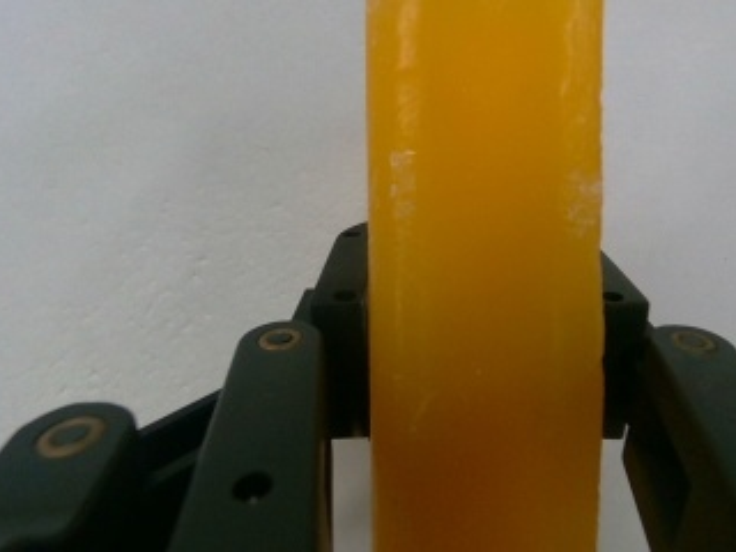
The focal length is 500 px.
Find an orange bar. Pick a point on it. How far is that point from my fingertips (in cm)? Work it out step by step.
Where the fingertips would meet: at (447, 254), depth ≈ 10.8 cm
Orange bar: at (484, 65), depth ≈ 6.9 cm
Forward = object depth − fingertip depth = 6.9 − 10.8 = -3.9 cm
Right of the fingertips ≈ 0.3 cm
Down from the fingertips ≈ -2.4 cm
Total distance = √(forward² + right² + down²) = √((-3.9)² + 0.3² + (-2.4)²) = 4.6 cm
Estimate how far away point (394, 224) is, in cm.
7.2
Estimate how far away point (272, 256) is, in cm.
12.9
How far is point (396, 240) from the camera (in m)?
0.072
